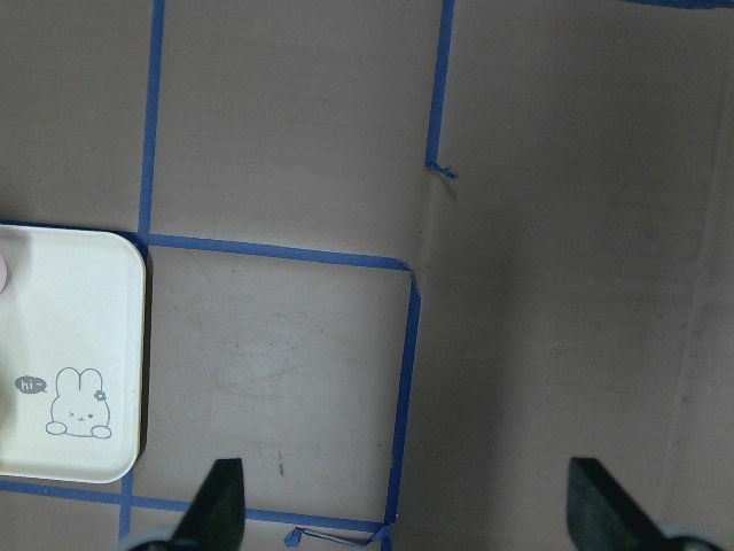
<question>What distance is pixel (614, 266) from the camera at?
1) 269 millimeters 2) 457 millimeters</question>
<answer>2)</answer>
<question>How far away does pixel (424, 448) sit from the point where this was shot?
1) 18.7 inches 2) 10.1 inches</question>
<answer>1)</answer>
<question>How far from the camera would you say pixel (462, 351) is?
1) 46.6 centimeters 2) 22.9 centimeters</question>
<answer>1)</answer>
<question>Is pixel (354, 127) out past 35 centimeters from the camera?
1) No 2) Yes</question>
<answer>2)</answer>
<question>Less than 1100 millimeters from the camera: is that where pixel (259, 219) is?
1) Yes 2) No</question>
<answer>1)</answer>
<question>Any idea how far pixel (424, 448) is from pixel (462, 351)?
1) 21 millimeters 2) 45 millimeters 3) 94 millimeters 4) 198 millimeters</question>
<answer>3)</answer>
